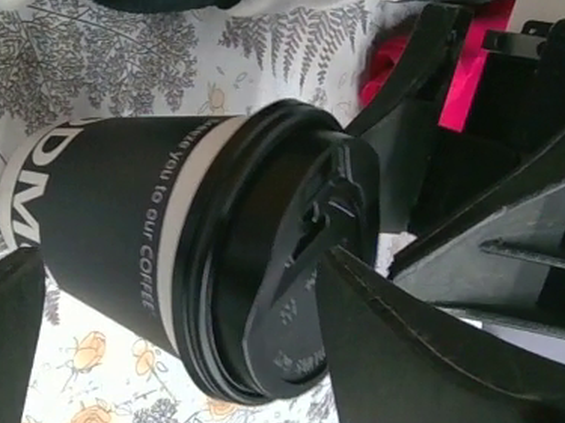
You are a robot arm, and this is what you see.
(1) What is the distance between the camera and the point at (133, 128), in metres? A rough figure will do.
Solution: 0.20 metres
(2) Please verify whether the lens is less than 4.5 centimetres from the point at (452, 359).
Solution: no
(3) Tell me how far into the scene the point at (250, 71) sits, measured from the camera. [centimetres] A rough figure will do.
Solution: 34 centimetres
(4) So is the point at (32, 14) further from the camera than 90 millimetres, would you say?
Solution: yes
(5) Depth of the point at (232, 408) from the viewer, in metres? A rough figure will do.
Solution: 0.39 metres
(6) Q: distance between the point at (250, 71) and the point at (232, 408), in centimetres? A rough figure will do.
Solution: 20 centimetres
